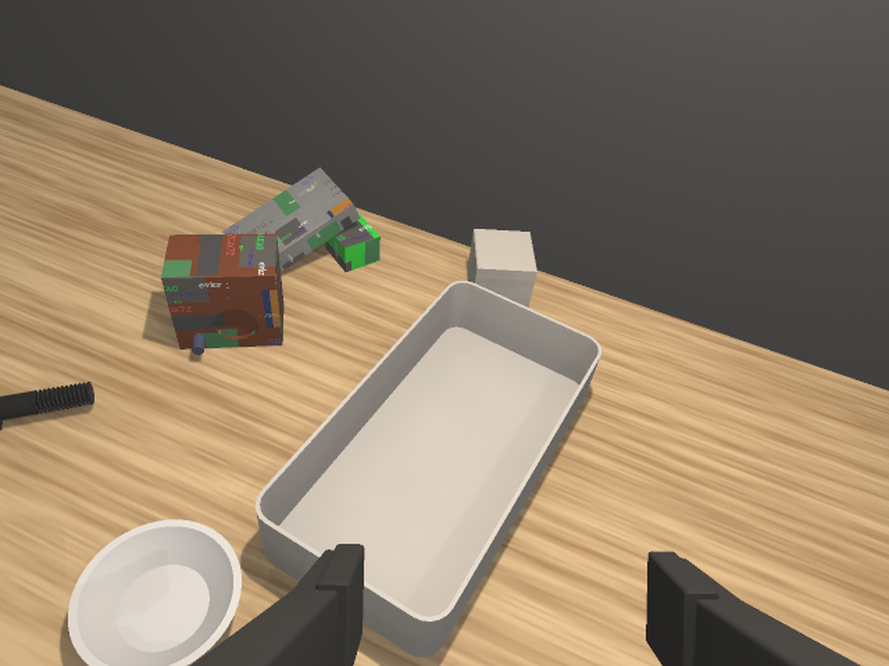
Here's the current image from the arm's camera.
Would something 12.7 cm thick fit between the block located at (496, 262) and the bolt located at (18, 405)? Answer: yes
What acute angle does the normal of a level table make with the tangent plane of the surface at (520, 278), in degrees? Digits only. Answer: 1
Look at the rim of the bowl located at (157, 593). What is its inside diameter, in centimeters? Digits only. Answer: 7.6
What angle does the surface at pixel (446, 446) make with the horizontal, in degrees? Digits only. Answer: 0
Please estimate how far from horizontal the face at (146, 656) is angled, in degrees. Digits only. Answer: 44
